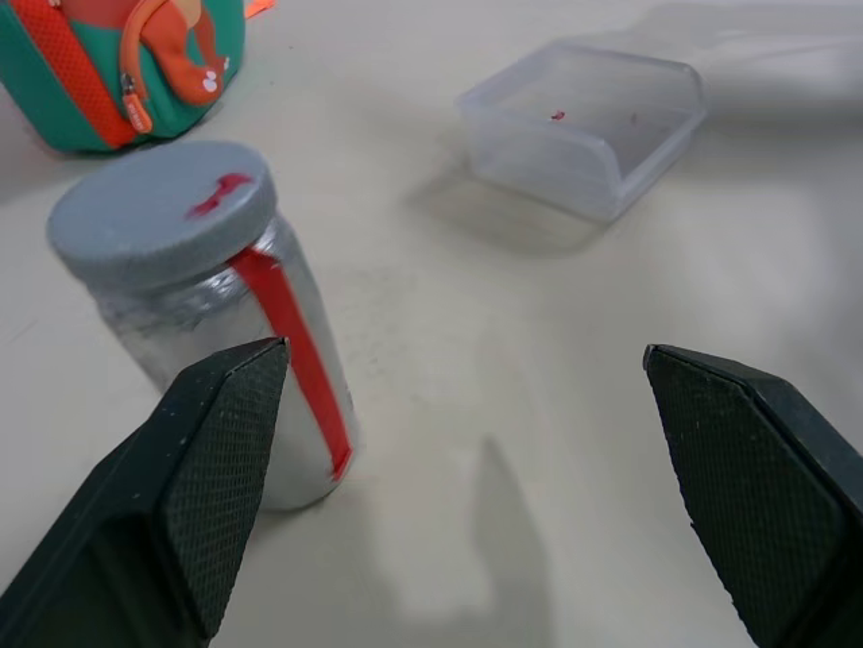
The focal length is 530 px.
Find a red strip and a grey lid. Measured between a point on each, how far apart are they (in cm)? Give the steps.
Red strip: pixel (262, 273), depth ≈ 12.5 cm
Grey lid: pixel (127, 230), depth ≈ 11.4 cm
Offset across the image ≈ 2.8 cm
Depth offset = 12.5 − 11.4 = 1.1 cm
Straight-line distance = √(offset across the image² + depth offset²) = √(2.8² + 1.1²) = 3.0 cm
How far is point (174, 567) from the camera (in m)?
0.060
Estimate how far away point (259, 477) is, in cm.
8.6
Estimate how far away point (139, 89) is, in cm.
35.1
